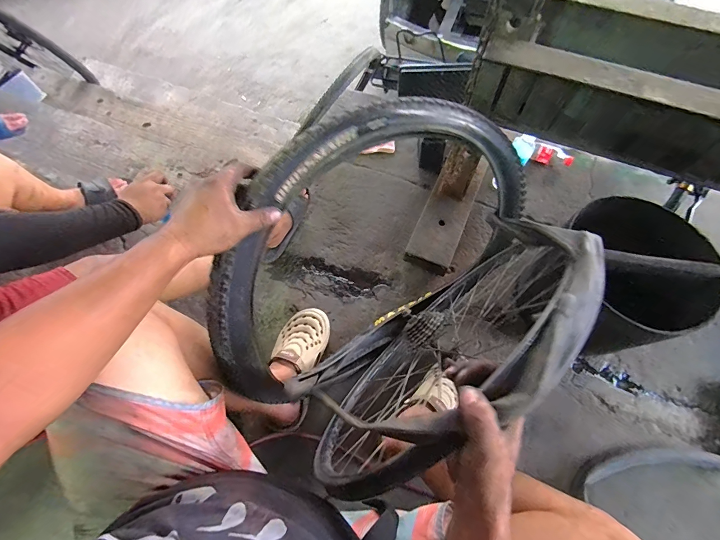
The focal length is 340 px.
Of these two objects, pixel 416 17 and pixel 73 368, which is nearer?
pixel 73 368

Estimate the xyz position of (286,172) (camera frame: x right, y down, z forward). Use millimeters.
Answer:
(-98, -132, 460)

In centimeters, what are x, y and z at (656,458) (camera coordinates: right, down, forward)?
(67.0, 42.4, 76.0)

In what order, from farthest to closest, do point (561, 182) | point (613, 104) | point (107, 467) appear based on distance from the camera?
point (561, 182) → point (613, 104) → point (107, 467)

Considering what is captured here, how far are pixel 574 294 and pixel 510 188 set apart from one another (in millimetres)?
346

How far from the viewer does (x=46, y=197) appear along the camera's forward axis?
0.897m

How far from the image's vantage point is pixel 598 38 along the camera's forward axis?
0.635 meters

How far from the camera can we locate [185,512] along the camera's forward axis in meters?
0.316

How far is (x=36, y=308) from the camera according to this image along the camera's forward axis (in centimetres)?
33.4

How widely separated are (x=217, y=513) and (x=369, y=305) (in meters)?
0.658

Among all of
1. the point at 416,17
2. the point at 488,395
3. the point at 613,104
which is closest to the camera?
the point at 488,395

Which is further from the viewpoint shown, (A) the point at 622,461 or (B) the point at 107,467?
(A) the point at 622,461

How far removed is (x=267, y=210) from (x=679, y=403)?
41.62 inches

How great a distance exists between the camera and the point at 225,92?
247.5 centimetres

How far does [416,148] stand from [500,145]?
0.629 meters

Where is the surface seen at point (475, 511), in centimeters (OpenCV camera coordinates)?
(11.1, 23.0, 32.9)

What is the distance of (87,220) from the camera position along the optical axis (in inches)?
23.80

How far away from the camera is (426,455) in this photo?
0.350 m

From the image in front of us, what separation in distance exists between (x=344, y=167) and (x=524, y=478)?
0.933 meters

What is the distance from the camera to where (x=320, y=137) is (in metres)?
0.459

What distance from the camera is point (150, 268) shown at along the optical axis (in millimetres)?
392

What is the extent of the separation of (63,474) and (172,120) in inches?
73.12

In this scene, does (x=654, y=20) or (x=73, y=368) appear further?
(x=654, y=20)
